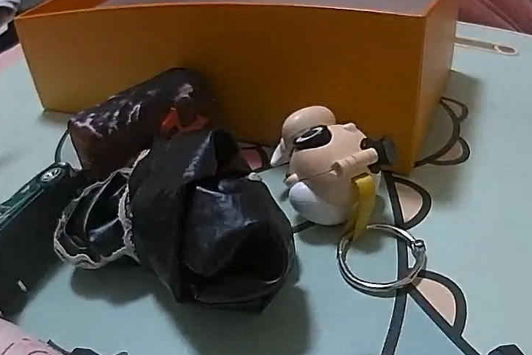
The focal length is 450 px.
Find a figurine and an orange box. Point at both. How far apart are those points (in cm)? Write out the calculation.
Figurine: at (328, 154), depth ≈ 14.2 cm
Orange box: at (352, 36), depth ≈ 15.5 cm
Difference in the image plane ≈ 4.8 cm
Depth difference = 15.5 - 14.2 = 1.3 cm
Distance = sqrt(difference in the image plane^2 + depth difference^2) = sqrt(4.8^2 + 1.3^2) = 5.0 cm
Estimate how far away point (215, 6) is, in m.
0.17
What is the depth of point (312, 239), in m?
0.16
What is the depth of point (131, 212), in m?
0.12
